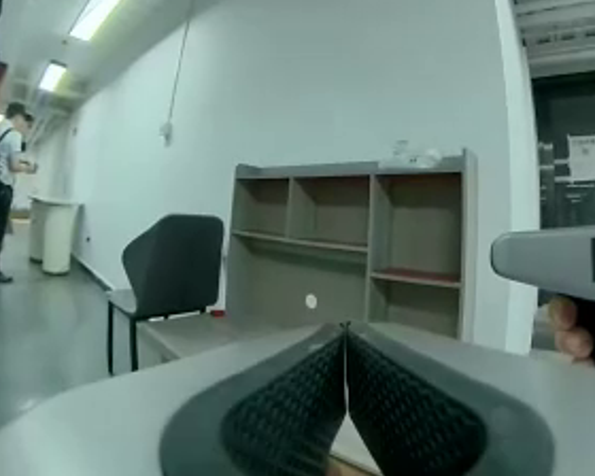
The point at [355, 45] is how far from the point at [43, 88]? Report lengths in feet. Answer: 14.7
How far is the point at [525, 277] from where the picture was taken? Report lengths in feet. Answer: 0.4
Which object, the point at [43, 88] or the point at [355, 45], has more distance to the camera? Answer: point at [43, 88]
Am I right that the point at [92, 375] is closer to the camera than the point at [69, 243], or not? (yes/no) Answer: yes
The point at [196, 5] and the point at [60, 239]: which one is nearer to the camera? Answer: point at [196, 5]
